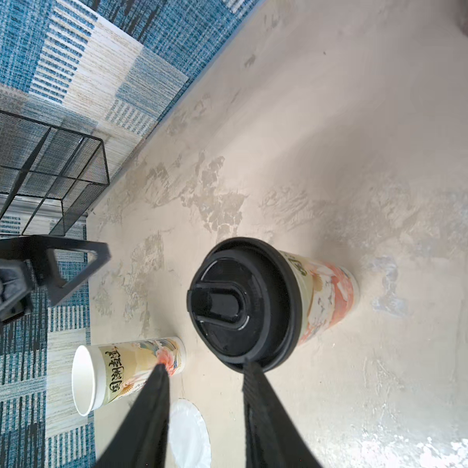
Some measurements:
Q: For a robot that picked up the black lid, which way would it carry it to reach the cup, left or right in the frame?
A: Left.
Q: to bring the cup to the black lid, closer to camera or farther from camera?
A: Closer.
